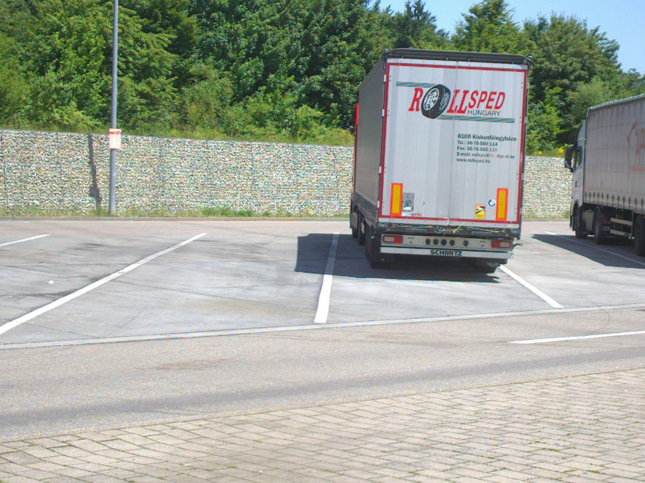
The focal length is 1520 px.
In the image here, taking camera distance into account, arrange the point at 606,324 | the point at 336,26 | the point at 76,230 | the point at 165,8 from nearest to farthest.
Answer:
1. the point at 606,324
2. the point at 76,230
3. the point at 165,8
4. the point at 336,26

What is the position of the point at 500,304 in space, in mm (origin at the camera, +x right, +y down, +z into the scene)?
(2660, 935, 22705)

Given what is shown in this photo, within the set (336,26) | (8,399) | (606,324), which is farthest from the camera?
(336,26)

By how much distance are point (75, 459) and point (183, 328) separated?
9.87 m

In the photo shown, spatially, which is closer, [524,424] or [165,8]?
[524,424]

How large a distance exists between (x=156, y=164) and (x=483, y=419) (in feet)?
134

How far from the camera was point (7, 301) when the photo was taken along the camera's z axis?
2008cm

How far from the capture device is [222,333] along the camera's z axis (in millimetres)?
17508

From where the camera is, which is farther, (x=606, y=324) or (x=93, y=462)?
(x=606, y=324)

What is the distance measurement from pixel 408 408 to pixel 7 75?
4072 cm

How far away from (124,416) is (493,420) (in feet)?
8.22

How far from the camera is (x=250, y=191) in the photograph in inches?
2071

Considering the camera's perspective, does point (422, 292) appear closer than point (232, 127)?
Yes

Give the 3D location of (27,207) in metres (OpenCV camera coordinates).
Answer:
(-8.94, -1.02, 46.37)

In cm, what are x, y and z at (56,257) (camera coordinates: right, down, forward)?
(-493, 31, 2835)

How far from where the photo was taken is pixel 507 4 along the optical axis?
229ft

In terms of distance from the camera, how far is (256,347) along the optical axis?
15.8m

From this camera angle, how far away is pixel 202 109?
54.0 m

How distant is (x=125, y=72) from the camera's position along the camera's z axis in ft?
172

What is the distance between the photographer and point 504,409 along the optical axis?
397 inches

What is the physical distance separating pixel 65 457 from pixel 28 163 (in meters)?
39.5

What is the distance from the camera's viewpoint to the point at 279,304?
70.0ft

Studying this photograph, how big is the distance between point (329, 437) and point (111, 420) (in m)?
1.99
